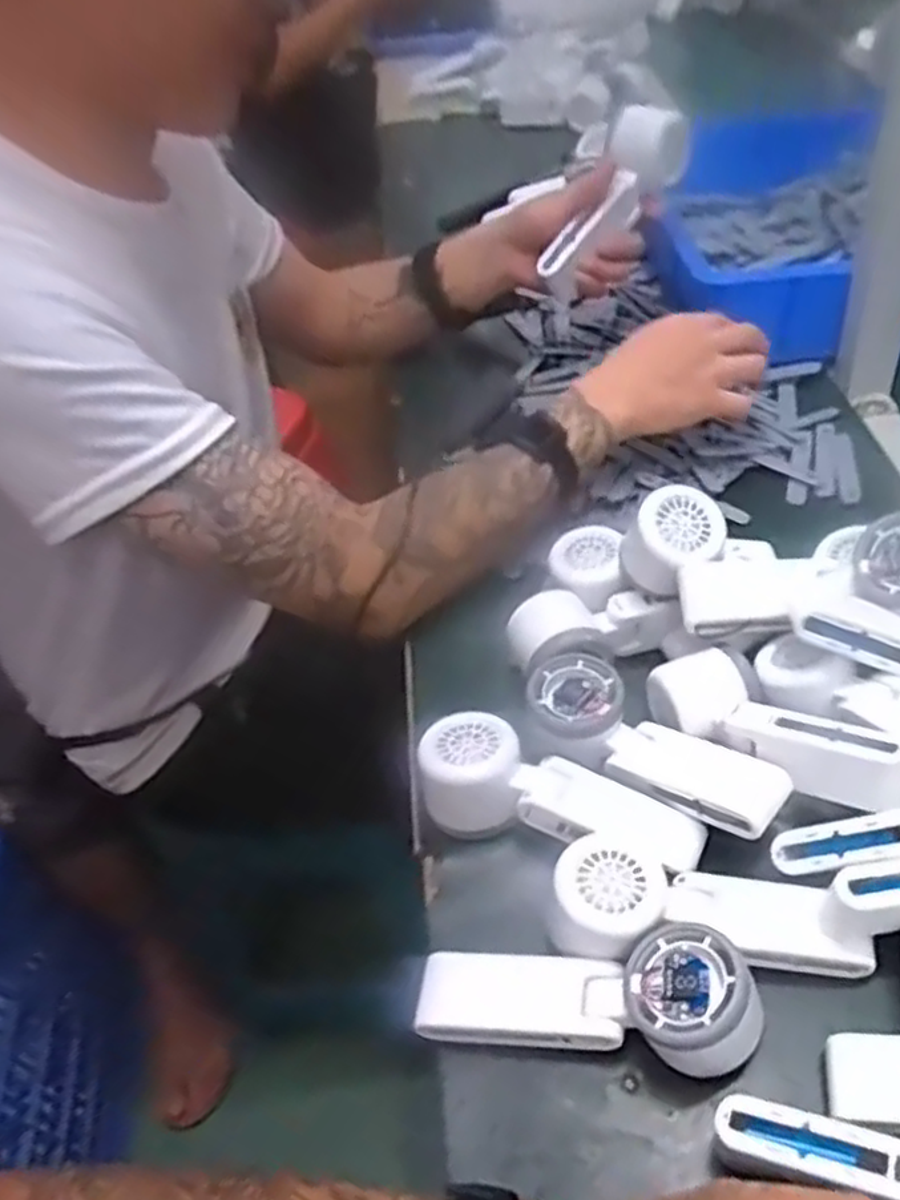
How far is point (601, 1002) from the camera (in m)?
0.399
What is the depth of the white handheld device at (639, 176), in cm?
73.8
